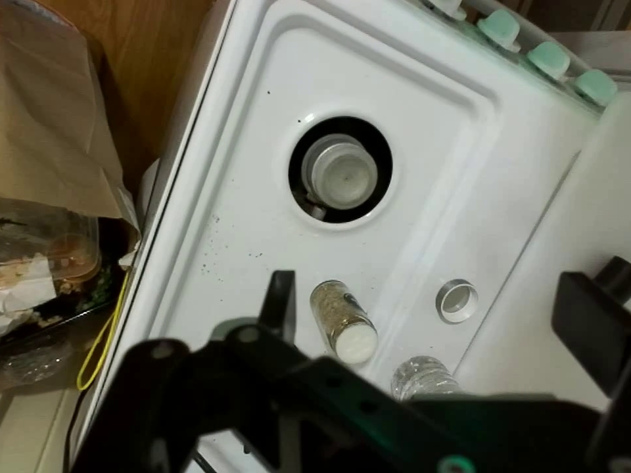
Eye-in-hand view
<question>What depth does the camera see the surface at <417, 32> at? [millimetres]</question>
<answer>It's roughly 399 mm from the lens.</answer>
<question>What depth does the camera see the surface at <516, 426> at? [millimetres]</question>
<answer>It's roughly 87 mm from the lens.</answer>
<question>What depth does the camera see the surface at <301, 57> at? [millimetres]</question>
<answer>It's roughly 398 mm from the lens.</answer>
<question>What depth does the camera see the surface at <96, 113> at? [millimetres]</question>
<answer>It's roughly 602 mm from the lens.</answer>
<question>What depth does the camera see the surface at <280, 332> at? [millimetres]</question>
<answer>It's roughly 126 mm from the lens.</answer>
